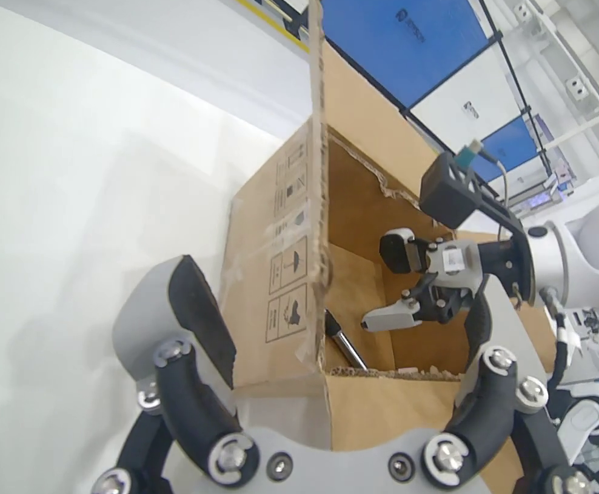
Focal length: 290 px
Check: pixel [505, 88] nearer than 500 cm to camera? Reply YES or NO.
YES

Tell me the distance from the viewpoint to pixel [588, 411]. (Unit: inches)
Roughly 49.4 in.

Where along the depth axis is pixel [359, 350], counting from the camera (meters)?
Roughly 0.416 m.

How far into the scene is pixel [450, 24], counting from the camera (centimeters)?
About 218.3 cm from the camera.

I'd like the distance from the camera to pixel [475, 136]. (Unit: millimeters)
3434 mm, roughly.

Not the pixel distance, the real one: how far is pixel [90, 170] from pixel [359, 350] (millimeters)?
That's roughly 383 mm.

